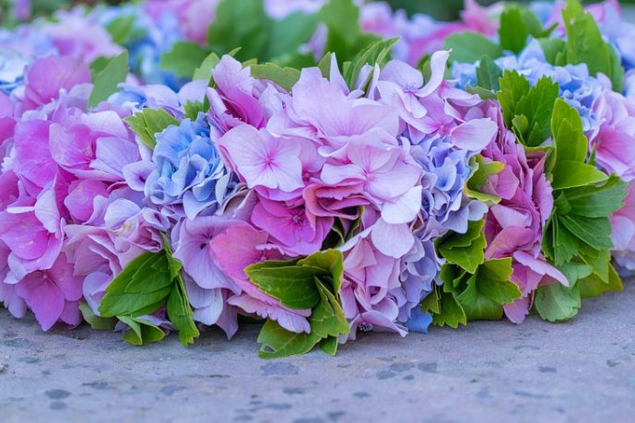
**Question:** Estimate the camera's range to the floral garland. Answer in millimeters. No need to be exact.
**Answer:** ~627 mm

**Question:** Sanity check: how long is the magenta flower at 519,216 really? Answer in millimeters. No need to be exact.
**Answer:** ~85 mm

**Question:** what depth is the magenta flower at 519,216 at
Answer in millimeters. No need to be exact.
**Answer:** ~647 mm

**Question:** how far is it the floral garland at 292,163 to the magenta flower at 519,216
Answer in millimeters. No need to be exact.
**Answer:** ~92 mm

